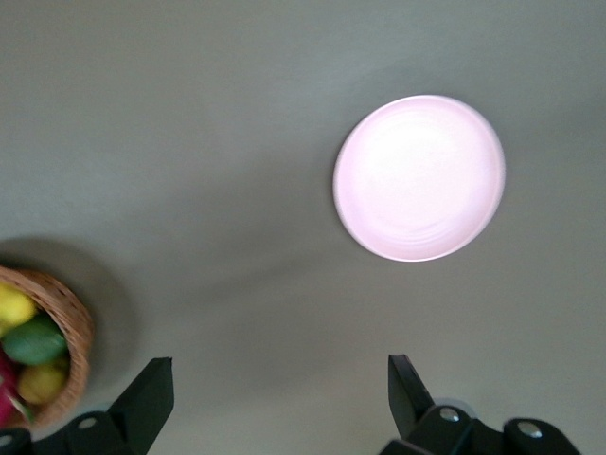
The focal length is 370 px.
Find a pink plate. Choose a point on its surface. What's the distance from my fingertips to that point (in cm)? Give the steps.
Where the fingertips would meet: at (281, 362), depth ~ 16.4 cm
Pink plate: at (419, 171), depth ~ 44.6 cm
Forward = object depth - fingertip depth = 44.6 - 16.4 = 28.2 cm
Right of the fingertips ~ 15.0 cm
Down from the fingertips ~ -13.0 cm
Straight-line distance = sqrt(forward**2 + right**2 + down**2) = sqrt(28.2**2 + 15.0**2 + (-13.0)**2) = 34.5 cm
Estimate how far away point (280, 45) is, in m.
0.417
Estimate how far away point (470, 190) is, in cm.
44.6
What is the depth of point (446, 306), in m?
0.500
